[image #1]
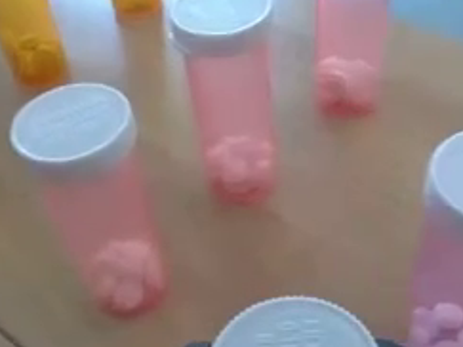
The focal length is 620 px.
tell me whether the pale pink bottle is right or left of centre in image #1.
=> Left.
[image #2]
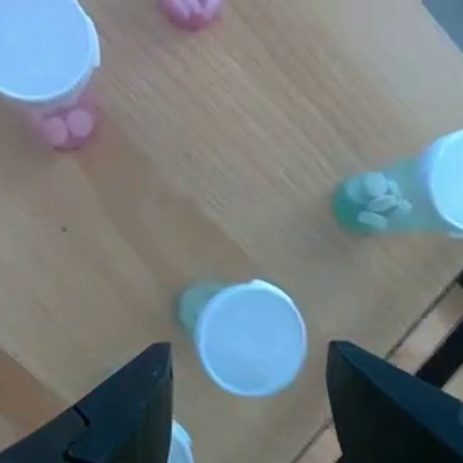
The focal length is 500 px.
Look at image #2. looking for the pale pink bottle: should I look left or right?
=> Left.
